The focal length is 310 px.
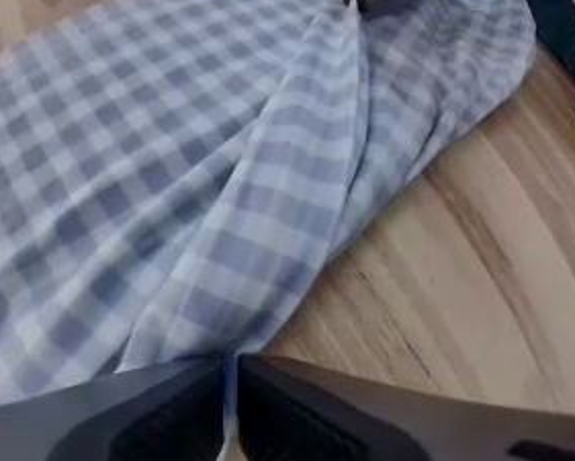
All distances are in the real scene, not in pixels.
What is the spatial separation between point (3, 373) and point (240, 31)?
209 mm

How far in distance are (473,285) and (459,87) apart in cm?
13.4

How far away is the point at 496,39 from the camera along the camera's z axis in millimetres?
238

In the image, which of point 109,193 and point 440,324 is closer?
point 109,193

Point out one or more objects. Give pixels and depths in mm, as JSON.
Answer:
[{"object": "pants", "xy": [84, 177], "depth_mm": 110}]

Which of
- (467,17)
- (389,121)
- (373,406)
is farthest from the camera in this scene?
(467,17)

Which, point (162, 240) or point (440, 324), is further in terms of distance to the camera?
point (440, 324)

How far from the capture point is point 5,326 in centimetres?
8.4

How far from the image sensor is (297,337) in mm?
118

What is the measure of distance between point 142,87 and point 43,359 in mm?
130

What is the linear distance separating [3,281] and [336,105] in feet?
0.556

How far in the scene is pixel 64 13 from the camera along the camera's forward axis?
0.137m

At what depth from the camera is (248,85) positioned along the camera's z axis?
148 millimetres

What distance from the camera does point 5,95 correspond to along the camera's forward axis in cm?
10.9

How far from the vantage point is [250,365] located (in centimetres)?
10.4

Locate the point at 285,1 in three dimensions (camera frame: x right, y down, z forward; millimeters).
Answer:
(4, -161, 186)

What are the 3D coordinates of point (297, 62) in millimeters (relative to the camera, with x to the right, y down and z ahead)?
(8, -92, 158)

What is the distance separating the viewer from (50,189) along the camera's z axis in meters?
0.104
